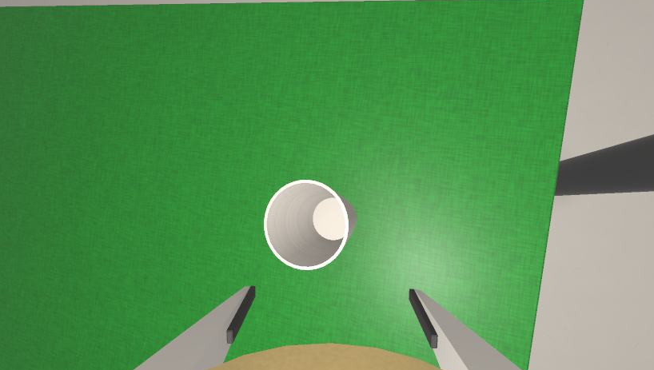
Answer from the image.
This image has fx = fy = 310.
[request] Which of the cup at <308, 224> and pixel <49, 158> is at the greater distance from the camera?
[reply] pixel <49, 158>
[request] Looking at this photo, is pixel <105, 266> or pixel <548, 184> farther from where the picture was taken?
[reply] pixel <105, 266>
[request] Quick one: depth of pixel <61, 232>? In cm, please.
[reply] 52.0 centimeters
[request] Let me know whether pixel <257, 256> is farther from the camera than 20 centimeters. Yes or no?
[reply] yes
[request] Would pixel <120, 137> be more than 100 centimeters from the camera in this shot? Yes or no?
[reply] no
